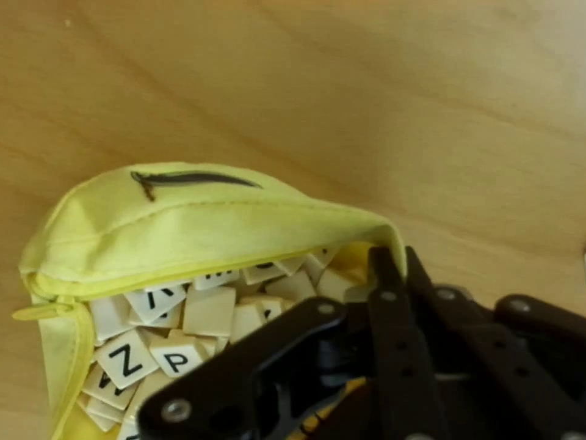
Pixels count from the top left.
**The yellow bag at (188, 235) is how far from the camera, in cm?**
15.1cm or so.

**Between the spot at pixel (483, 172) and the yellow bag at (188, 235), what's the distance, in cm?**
They're about 12.5cm apart.

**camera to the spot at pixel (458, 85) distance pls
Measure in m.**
I'd estimate 0.181m.

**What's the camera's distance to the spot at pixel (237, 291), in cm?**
16.9cm.

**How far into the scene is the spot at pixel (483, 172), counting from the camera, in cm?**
The depth is 18.9cm.

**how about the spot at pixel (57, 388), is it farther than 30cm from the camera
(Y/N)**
N

